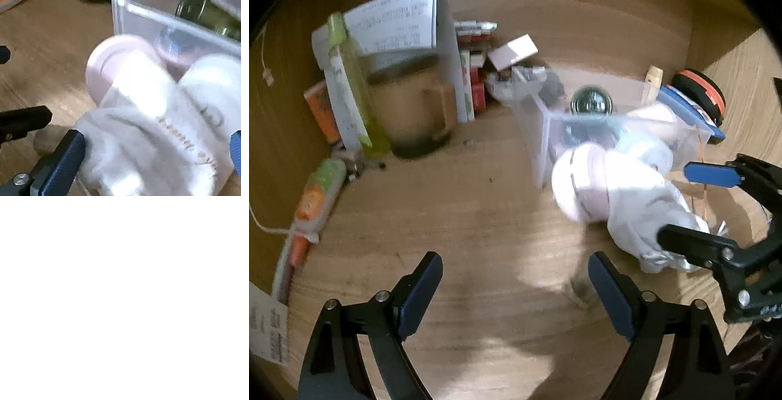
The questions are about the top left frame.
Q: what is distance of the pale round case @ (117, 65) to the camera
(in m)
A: 0.155 metres
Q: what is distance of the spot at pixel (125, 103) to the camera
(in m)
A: 0.137 metres
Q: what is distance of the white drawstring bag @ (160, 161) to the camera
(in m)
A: 0.115 metres
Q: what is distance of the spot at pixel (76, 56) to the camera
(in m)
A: 0.243 metres
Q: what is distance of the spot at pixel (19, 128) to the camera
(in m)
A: 0.130 metres
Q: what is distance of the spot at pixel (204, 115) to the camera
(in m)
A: 0.133 metres
